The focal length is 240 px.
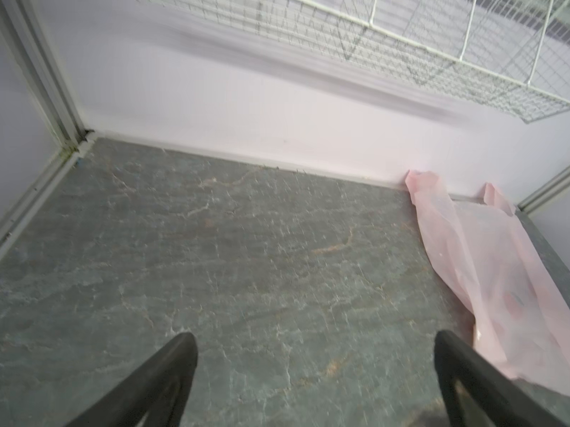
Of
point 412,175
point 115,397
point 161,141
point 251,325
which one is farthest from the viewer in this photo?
point 412,175

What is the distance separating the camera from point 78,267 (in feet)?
1.115

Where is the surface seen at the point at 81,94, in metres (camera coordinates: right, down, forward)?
(-0.340, -0.189, 0.436)

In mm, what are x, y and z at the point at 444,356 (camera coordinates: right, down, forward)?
(59, 49, 83)

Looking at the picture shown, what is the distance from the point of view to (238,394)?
11.44 inches

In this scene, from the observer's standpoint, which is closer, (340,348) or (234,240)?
(340,348)

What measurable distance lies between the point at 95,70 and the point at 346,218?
19.39 inches

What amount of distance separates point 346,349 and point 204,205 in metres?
0.317

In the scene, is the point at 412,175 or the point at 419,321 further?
the point at 412,175

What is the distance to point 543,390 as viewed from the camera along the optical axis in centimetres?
35.6

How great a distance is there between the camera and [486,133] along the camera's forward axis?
51.9cm

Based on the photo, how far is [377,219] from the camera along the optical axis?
50.7 centimetres

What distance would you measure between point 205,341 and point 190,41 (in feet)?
1.347

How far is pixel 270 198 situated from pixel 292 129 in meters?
0.143

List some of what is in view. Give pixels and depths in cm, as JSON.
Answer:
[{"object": "pale pink plastic bag", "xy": [501, 280], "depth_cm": 47.9}]

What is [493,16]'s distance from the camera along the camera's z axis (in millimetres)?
365

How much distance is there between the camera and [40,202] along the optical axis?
382 millimetres

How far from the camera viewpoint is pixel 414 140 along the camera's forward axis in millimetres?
525
